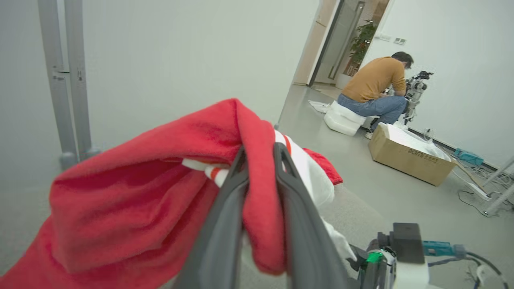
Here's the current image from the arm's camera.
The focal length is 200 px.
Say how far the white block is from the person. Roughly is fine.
0.5 m.
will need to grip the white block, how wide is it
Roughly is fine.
0.3 m.
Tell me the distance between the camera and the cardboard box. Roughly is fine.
1.7 m.
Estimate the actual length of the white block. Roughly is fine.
0.4 m.
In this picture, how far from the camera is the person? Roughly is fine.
1.9 m.
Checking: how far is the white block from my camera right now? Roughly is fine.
2.1 m.
